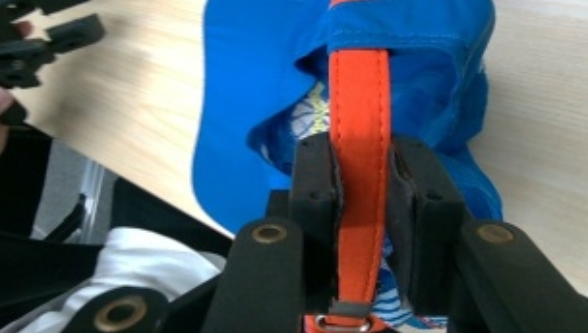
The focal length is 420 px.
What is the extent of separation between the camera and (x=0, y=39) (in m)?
0.348

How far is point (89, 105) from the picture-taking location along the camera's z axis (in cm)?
41.6

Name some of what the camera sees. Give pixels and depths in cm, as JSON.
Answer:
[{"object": "orange back strap", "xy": [358, 113], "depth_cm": 10.2}]

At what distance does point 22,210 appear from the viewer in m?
1.266

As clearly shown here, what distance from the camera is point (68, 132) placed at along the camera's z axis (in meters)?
0.437

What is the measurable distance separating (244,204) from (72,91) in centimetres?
24.8

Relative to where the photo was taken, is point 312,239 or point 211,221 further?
point 211,221

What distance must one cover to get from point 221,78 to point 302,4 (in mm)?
85

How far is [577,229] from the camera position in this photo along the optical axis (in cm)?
19.4

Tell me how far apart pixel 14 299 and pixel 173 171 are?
0.335 meters

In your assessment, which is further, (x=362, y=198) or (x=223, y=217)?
(x=223, y=217)

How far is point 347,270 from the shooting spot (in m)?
0.109

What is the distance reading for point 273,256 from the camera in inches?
2.63

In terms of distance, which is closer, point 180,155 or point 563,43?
point 563,43

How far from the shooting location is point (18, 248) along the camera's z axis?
52.2cm

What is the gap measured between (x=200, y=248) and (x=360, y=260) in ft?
1.190

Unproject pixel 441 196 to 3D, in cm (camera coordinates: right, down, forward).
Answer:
(2.6, 0.5, 7.4)

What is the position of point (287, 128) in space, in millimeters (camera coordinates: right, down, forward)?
(-4, -25, 282)
